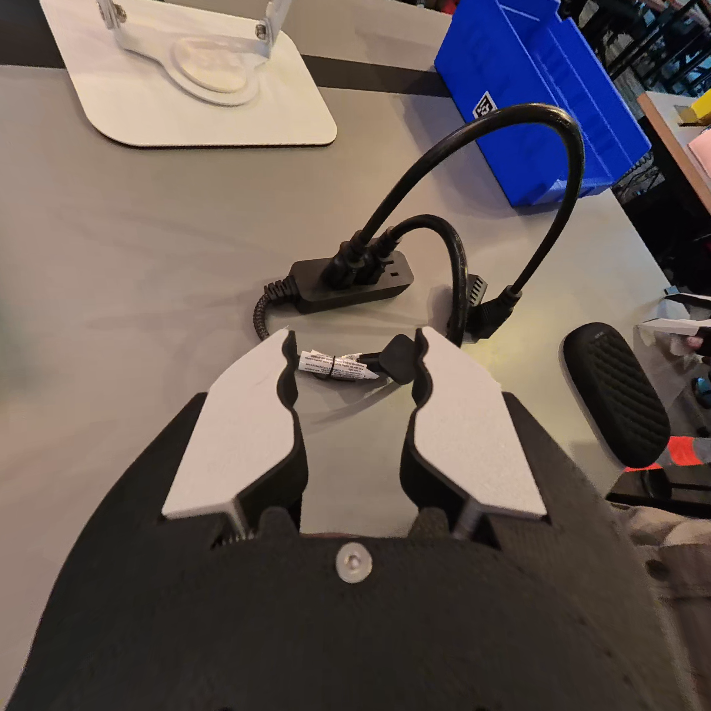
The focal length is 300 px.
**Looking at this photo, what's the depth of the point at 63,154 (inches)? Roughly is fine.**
8 in

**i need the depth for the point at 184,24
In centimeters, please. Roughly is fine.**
28 cm

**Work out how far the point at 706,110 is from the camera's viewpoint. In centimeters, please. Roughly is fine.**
141 cm

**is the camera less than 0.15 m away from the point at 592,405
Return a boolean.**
false

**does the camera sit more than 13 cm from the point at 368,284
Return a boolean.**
true

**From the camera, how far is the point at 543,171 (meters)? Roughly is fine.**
0.38 m

